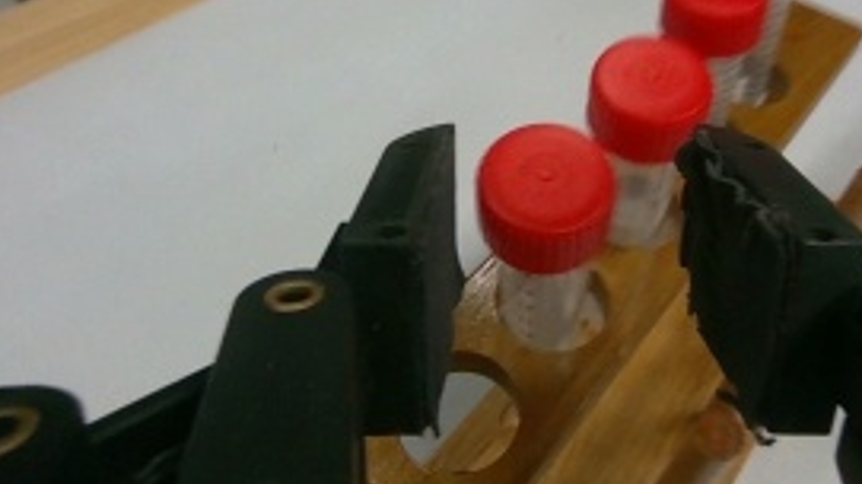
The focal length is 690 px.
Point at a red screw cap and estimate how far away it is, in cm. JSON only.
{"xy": [714, 14], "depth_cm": 13.1}
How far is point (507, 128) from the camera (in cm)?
29.3
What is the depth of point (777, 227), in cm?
7.5
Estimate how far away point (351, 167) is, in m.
0.28
